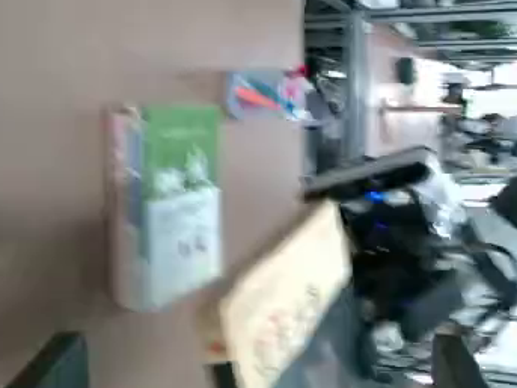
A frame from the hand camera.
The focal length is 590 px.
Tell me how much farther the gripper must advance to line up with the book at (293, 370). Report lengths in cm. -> Roughly 13.6 centimetres ahead of the tips.
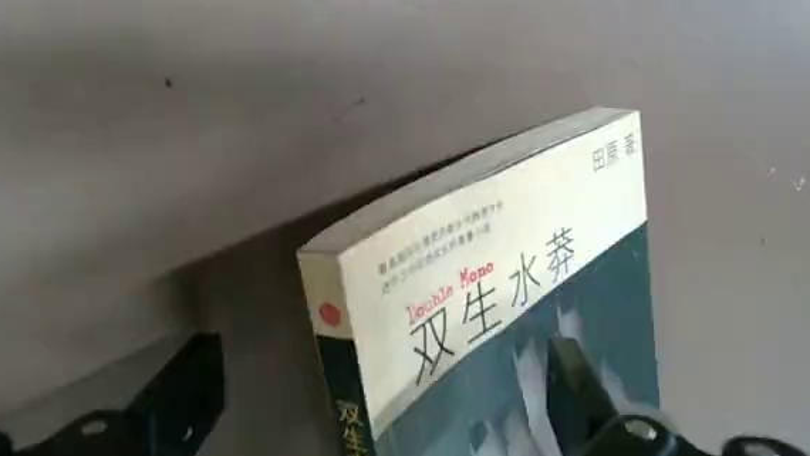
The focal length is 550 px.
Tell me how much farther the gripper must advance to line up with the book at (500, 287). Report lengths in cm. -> Roughly 1.9 centimetres ahead of the tips.
